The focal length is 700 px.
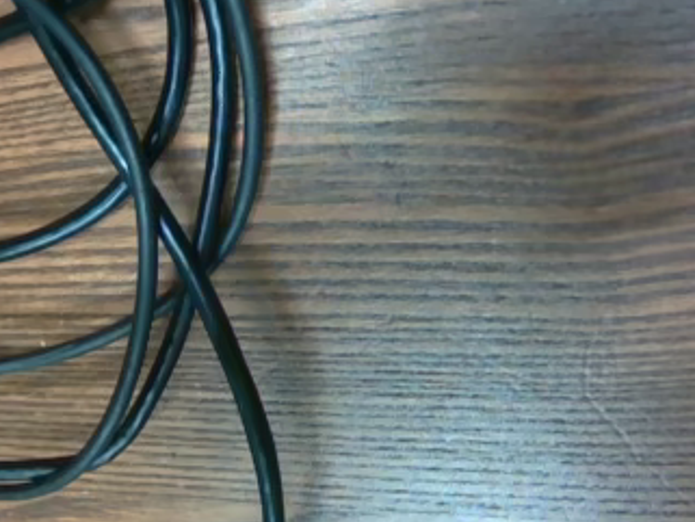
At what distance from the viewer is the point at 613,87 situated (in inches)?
5.22

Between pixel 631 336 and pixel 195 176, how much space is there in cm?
9.5

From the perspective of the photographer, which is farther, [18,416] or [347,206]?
[18,416]

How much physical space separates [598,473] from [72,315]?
0.413 feet

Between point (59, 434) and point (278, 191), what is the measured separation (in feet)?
0.299

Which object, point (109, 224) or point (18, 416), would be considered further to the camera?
point (18, 416)

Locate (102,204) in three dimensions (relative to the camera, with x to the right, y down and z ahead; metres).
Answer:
(-0.054, -0.013, 0.152)

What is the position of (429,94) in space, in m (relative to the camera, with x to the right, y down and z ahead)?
(0.015, -0.031, 0.138)

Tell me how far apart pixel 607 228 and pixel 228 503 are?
110 millimetres

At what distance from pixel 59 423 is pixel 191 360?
0.045m

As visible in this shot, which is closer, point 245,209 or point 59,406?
point 245,209

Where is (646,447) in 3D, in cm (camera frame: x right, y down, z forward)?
(6.2, 3.9, 15.2)

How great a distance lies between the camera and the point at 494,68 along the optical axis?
0.442 ft

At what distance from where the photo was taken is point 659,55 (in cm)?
13.0

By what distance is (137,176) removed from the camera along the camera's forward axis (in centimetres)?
13.7

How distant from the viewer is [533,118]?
13.6 cm

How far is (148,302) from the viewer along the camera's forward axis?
0.145 m

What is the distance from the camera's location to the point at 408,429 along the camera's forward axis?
16.0 centimetres

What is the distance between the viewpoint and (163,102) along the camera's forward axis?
143 millimetres

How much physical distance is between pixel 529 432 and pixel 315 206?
0.067 metres

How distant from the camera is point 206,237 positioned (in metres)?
0.149
